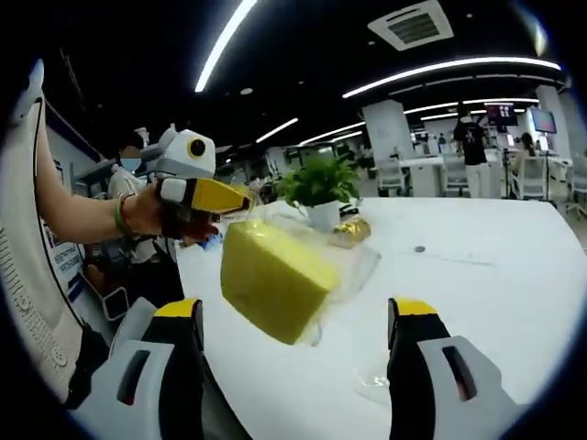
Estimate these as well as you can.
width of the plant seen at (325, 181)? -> 189 mm.
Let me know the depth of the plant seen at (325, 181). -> 769 mm.
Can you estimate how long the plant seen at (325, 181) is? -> 344 mm.
